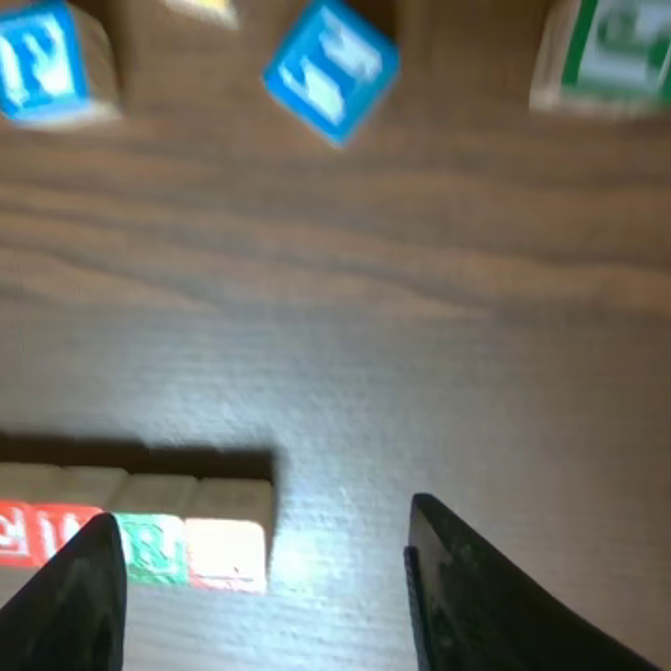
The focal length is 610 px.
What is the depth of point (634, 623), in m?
0.238
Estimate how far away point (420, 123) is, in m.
0.203
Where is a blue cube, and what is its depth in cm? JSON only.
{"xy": [334, 66], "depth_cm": 17.5}
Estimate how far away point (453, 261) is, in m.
0.213
